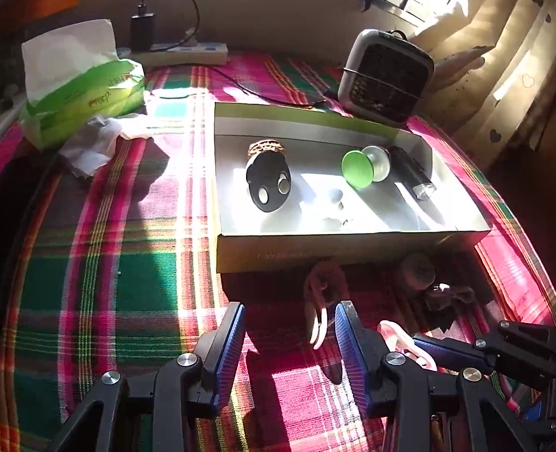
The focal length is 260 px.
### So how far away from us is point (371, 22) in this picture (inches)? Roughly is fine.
The estimated depth of point (371, 22) from the camera is 19 inches.

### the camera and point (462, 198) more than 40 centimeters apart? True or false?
false

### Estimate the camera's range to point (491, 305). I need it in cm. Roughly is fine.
Point (491, 305) is at a depth of 18 centimeters.

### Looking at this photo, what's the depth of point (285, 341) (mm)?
Seen from the camera, point (285, 341) lies at a depth of 131 millimeters.

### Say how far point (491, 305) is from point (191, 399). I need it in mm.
distance from point (491, 305) to point (191, 399) is roughly 255 millimeters

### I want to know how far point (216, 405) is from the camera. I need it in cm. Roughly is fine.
The z-distance from the camera to point (216, 405) is 6 centimeters.

